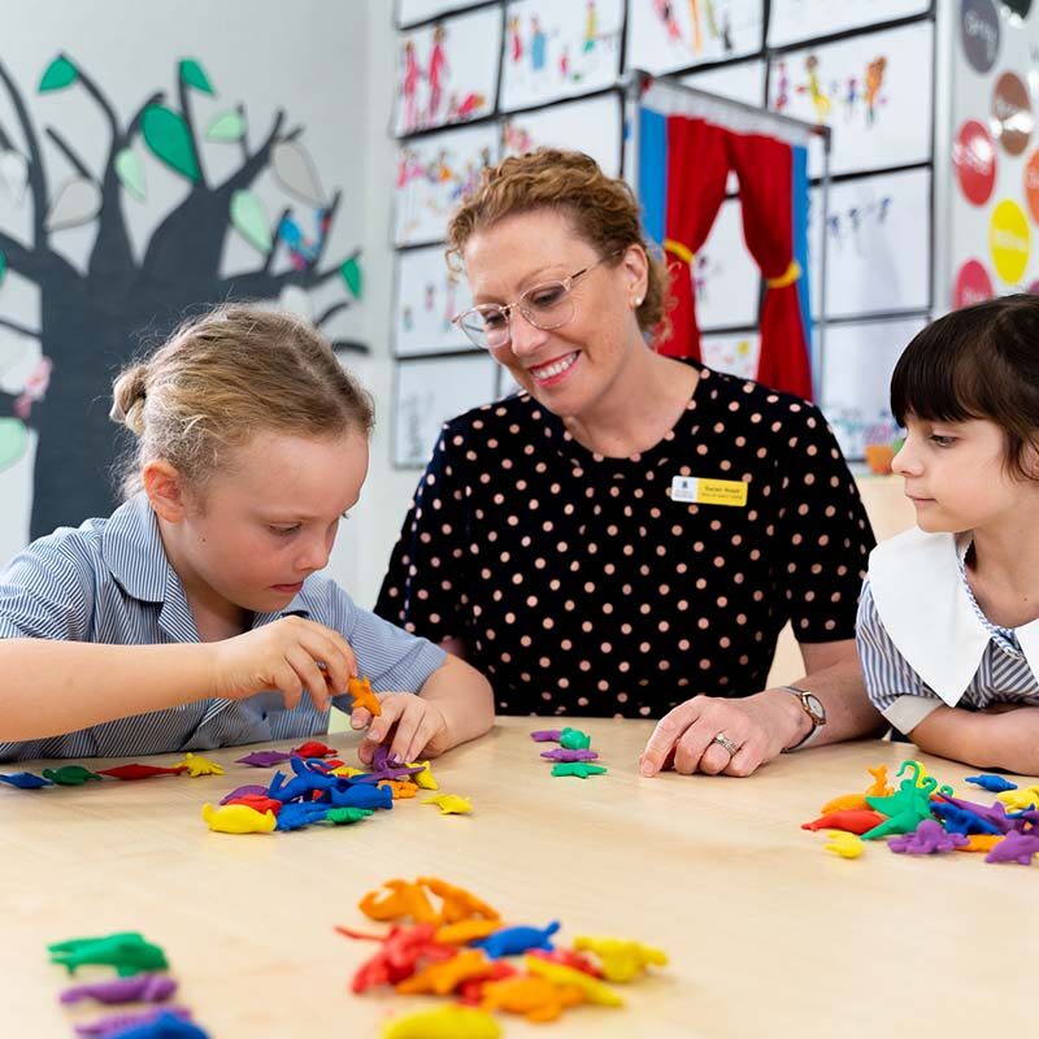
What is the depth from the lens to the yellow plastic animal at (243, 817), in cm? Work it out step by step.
Opposite edges: (202, 819), (275, 819)
Actual size across the view ≈ 5.8 cm
Size in the image = 275 - 202 = 73 px
Focal length ≈ 1360 px
Distance = focal length * actual size / size in the image = 1360 * 5.8 / 73 = 108.1 cm
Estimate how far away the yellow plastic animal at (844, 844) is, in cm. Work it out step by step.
Opposite edges: (824, 846), (864, 846)
Actual size across the view ≈ 3.1 cm
Size in the image = 864 - 824 = 40 px
Distance = focal length * actual size / size in the image = 1360 * 3.1 / 40 = 105.4 cm
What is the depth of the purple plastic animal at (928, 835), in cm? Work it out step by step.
Opposite edges: (887, 842), (967, 837)
Actual size across the view ≈ 6.3 cm
Size in the image = sqrt((967 - 887)^2 + (842 - 837)^2) = 80 px
Distance = focal length * actual size / size in the image = 1360 * 6.3 / 80 = 107.1 cm
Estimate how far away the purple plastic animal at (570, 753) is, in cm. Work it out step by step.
Opposite edges: (541, 754), (598, 754)
Actual size across the view ≈ 6.3 cm
Size in the image = 598 - 541 = 57 px
Distance = focal length * actual size / size in the image = 1360 * 6.3 / 57 = 150.3 cm
